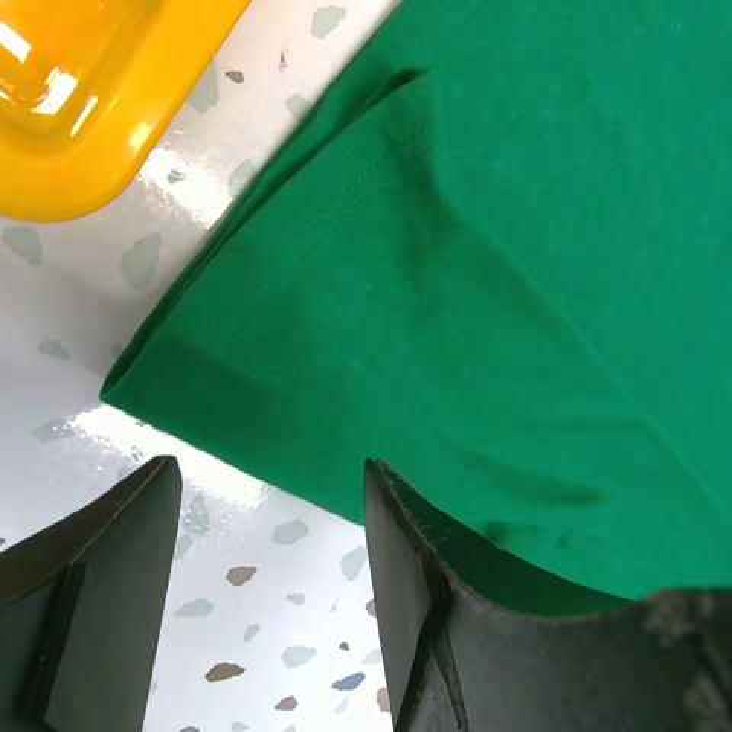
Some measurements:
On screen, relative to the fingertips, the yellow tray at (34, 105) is higher.
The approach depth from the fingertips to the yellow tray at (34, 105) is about 6.5 cm.
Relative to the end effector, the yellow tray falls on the left.
